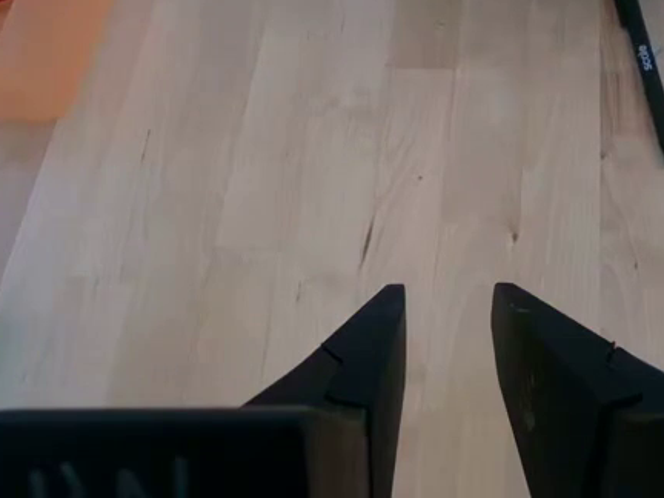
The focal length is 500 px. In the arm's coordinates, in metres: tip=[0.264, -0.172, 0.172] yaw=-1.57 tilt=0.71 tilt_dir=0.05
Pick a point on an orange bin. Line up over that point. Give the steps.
Orange bin: pixel (8, 73)
Spot straight below the gripper: (436, 375)
Error right in the image ≈ -0.263 m
Error up in the image ≈ 0.180 m
Image right, in the arm's axes = (cos(yaw), sin(yaw)) = (cos(-1.57), sin(-1.57)) = (0.001, -1.000)
Image up, in the arm's axes = (-sin(yaw), cos(yaw)) = (1.000, 0.001)
Move = error right × image right + error up × image up = -0.263 × (0.001, -1.000) + 0.180 × (1.000, 0.001) = (0.180, 0.263) m
Target = tip + move = (0.264, -0.172) + (0.180, 0.263) = (0.444, 0.091) m
Distance to move = √(0.180² + 0.263²) = 0.319 m
Lined up before the move (within 0.02 m)? 0.319 ≥ 0.02, so no
